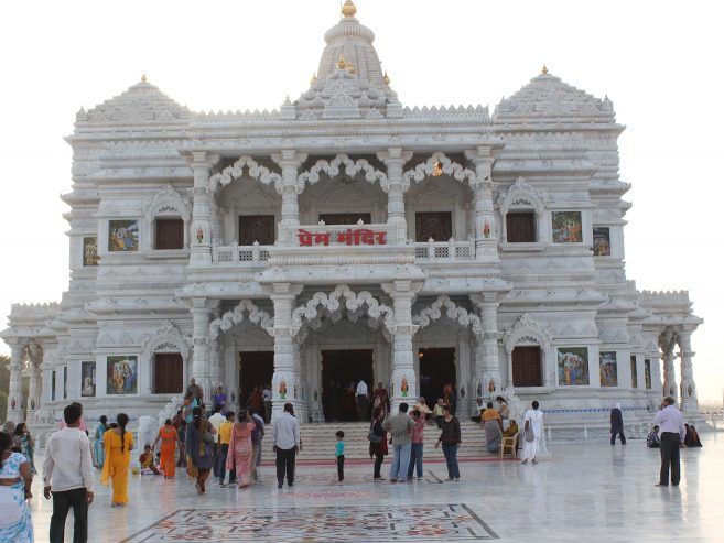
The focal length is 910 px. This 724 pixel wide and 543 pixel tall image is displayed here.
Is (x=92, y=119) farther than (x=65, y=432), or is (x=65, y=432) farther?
(x=92, y=119)

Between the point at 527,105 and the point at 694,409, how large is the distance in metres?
16.3

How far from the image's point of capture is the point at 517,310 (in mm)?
34628

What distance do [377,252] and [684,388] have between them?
69.4 ft

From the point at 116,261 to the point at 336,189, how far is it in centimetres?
893

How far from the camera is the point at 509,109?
42.5m

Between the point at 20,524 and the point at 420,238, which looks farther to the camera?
the point at 420,238

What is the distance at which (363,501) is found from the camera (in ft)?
50.5

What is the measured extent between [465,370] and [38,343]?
2139 cm

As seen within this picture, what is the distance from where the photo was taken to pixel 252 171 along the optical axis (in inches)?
1271

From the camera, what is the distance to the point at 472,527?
472 inches

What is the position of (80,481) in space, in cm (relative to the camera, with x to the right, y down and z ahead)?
(-323, 242, 1051)

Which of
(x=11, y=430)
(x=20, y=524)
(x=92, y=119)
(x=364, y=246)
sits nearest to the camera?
(x=20, y=524)

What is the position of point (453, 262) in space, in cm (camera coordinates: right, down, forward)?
(321, -31, 3201)

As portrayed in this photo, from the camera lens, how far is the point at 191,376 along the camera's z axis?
33.7 meters

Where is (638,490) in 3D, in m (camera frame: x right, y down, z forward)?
(4.85, 3.84, 15.93)

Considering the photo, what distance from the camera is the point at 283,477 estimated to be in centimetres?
1862

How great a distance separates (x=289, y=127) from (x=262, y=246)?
431 centimetres

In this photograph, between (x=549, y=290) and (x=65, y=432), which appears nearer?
(x=65, y=432)

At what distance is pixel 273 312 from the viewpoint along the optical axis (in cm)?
3255

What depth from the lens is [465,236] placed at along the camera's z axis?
114ft

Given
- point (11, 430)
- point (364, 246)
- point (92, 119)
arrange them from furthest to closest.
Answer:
point (92, 119) → point (364, 246) → point (11, 430)

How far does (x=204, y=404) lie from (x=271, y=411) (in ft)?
7.77
